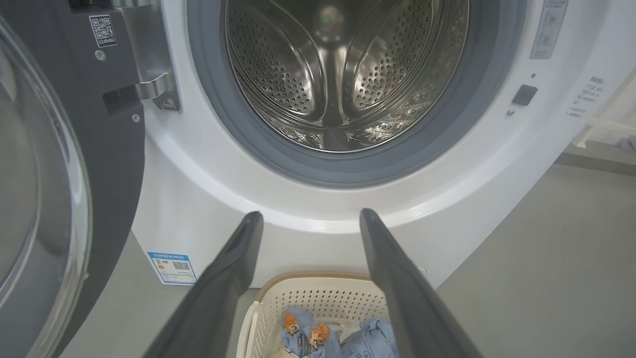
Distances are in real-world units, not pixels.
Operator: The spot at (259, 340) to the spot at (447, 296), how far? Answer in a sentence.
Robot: The segment joining the spot at (259, 340) and the spot at (447, 296) has a length of 431 mm.
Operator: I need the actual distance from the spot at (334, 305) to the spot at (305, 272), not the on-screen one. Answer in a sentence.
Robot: The estimated distance from the spot at (305, 272) to the spot at (334, 305) is 100 mm.
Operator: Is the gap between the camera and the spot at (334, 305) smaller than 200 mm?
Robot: no
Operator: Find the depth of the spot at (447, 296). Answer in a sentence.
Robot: The spot at (447, 296) is at a depth of 553 mm.
